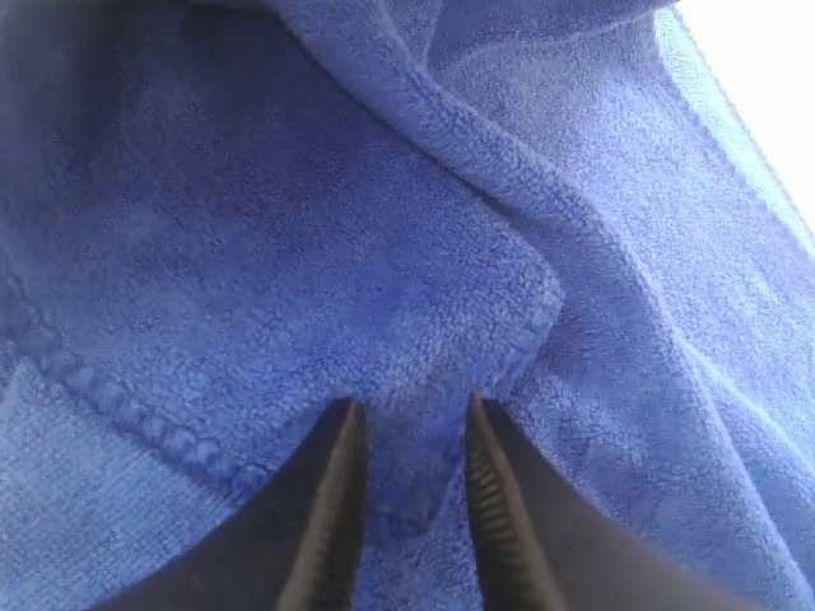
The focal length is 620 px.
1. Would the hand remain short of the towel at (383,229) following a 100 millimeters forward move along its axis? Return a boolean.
false
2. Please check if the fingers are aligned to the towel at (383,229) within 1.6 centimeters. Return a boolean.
false
